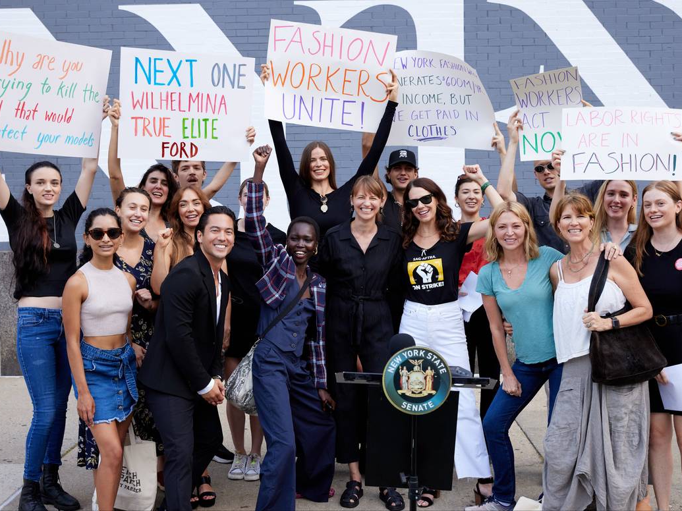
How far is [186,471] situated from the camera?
4097 mm

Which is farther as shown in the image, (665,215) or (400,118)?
(400,118)

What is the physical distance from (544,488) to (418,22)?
586cm

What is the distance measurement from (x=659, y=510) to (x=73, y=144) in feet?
14.6

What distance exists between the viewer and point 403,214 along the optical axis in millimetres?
5083

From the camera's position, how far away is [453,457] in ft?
12.7

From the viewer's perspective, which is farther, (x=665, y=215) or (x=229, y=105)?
(x=229, y=105)

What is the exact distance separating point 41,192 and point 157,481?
202cm

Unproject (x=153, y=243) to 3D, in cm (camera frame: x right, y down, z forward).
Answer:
(-122, -8, 477)

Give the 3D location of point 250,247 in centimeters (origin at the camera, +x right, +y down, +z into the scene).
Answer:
(-63, -5, 503)

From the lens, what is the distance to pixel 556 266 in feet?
14.5

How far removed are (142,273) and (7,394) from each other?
3.96 meters

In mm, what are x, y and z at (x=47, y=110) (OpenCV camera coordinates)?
(-2001, -987, 4984)

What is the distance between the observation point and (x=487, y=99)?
5801 millimetres

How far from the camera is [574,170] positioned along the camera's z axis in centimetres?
469

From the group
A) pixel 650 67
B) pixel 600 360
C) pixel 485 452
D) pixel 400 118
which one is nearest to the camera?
pixel 600 360

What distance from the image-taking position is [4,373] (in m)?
8.43

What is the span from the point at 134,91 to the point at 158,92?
0.54ft

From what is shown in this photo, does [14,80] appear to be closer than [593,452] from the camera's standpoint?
No

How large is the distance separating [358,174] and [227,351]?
159cm

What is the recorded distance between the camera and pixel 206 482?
4899mm

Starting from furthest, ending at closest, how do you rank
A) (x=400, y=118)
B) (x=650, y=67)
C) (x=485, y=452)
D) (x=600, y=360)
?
(x=650, y=67) → (x=400, y=118) → (x=485, y=452) → (x=600, y=360)

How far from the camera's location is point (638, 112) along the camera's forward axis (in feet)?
15.4
